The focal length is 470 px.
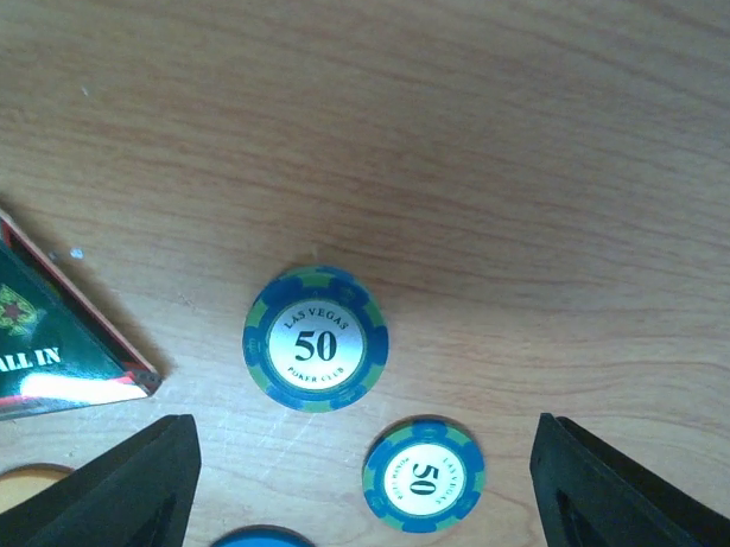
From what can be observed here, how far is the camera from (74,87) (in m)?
0.123

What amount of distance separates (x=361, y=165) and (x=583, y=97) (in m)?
0.066

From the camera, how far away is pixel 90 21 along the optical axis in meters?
0.120

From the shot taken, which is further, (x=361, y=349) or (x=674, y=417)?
(x=674, y=417)

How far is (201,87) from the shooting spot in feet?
0.410

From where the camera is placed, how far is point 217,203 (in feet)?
0.430

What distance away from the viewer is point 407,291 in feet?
0.458

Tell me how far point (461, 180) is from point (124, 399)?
11.7 cm

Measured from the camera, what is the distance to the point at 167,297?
13.5cm

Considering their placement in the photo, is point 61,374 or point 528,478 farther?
point 528,478

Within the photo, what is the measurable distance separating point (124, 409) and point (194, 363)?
27 mm

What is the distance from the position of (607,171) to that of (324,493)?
13.3 centimetres

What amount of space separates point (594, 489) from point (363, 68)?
0.111 metres

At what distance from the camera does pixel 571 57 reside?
130mm

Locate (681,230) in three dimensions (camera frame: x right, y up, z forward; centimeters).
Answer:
(9.7, 1.3, 14.1)

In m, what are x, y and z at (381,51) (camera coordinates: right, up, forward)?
(0.004, 0.060, 0.126)

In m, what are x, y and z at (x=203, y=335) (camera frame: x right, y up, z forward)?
(-0.048, -0.018, 0.138)

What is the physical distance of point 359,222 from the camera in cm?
13.5

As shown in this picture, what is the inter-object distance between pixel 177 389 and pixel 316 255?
0.059 metres

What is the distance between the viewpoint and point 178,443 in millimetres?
86
